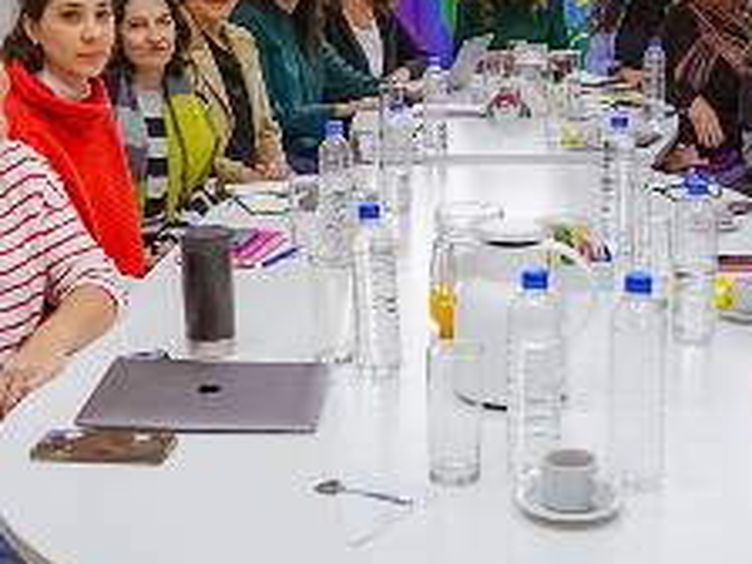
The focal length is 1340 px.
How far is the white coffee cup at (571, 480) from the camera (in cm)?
138.9
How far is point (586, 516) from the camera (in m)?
1.394
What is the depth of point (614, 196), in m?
2.799
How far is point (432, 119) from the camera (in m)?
4.229
